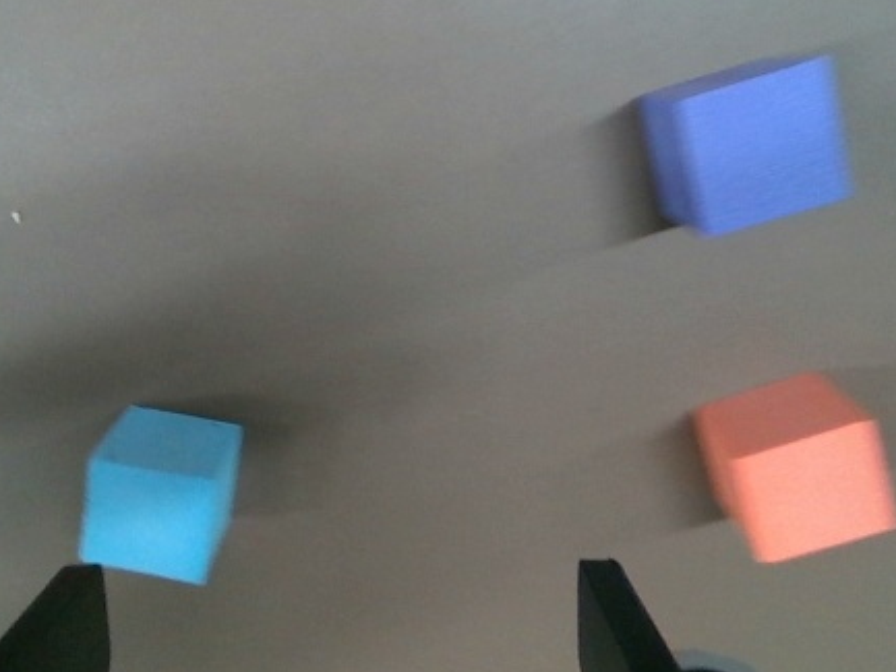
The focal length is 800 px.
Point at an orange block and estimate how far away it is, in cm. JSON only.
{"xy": [793, 451], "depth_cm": 36.7}
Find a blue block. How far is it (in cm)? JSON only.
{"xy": [748, 147], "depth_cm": 32.4}
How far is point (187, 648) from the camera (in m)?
0.47
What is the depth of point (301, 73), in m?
0.38
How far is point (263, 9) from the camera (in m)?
0.37
